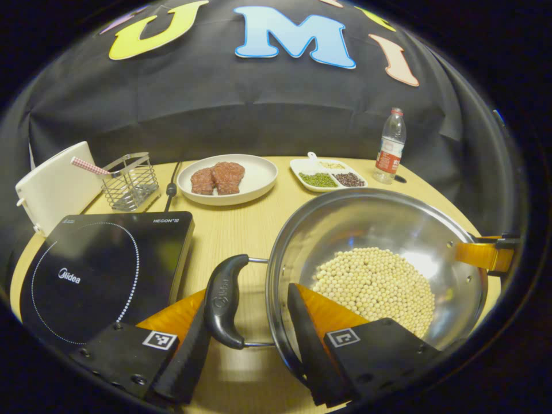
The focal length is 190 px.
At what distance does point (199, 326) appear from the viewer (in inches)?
3.11

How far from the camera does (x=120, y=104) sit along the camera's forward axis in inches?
12.46

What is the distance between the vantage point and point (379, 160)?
1.442 ft

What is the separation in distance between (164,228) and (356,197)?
24.4cm

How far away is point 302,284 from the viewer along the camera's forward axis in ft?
0.601

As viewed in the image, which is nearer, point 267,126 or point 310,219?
point 310,219

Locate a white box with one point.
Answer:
(53,187)

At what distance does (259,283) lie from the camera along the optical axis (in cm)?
20.3

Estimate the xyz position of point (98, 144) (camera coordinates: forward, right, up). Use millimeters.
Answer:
(365, -586, 252)

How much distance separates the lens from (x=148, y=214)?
206 mm

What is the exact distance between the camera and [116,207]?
26.5cm

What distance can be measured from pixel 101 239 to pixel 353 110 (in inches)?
27.76

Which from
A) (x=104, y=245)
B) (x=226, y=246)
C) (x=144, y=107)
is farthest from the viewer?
(x=144, y=107)

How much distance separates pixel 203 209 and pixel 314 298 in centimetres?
26.9

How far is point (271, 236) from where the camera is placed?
0.271 metres

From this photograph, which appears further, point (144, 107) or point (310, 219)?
point (144, 107)

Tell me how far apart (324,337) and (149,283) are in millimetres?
151

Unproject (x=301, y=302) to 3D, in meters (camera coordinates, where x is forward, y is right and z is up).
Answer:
(0.112, 0.020, -0.075)

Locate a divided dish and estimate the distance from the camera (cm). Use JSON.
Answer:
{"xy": [329, 175], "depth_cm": 42.3}

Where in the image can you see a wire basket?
(130, 181)
